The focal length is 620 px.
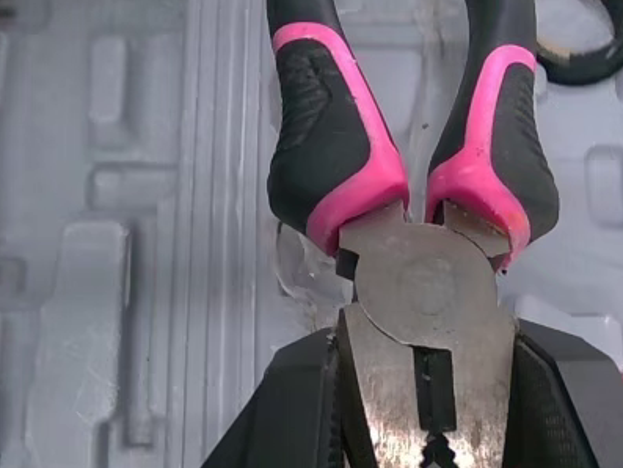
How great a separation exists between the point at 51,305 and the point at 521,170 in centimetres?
12.7

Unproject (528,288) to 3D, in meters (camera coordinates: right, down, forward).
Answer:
(0.061, 0.015, 0.169)

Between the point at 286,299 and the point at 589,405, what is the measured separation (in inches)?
4.25

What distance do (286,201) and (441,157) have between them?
0.03 metres

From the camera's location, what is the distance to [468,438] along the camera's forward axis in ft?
0.25

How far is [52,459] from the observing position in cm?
15.3

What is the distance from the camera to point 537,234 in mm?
95

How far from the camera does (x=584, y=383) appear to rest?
67mm

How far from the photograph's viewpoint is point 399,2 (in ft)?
0.65

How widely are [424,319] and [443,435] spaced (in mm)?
16

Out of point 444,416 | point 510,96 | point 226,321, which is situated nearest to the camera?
point 444,416

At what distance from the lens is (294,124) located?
10.2 centimetres

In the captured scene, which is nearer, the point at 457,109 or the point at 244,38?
the point at 457,109

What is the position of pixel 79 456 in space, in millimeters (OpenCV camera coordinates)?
(-58, 55, 153)

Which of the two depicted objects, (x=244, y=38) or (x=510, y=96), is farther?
(x=244, y=38)

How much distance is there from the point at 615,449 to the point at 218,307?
11.8cm

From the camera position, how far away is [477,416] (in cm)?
7.8

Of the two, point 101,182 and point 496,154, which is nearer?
point 496,154

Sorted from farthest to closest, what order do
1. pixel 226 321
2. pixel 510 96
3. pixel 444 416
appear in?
pixel 226 321 > pixel 510 96 > pixel 444 416

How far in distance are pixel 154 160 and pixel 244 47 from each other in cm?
4.1

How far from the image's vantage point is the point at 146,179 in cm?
18.3

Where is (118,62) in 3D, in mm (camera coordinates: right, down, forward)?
(-58, -51, 194)

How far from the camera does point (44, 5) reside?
19.5cm
